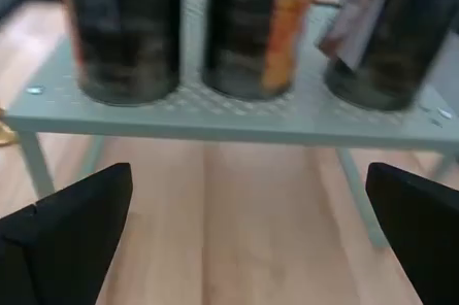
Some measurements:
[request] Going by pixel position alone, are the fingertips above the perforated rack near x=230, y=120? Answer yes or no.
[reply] No.
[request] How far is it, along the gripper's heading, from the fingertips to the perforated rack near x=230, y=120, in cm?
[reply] 12.0 cm.
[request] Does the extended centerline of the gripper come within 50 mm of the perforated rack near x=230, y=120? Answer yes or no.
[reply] Yes.
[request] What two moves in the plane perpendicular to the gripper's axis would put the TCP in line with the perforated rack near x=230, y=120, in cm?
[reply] 0.5 cm left, 2.1 cm down.
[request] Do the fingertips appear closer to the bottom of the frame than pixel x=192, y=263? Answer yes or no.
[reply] No.
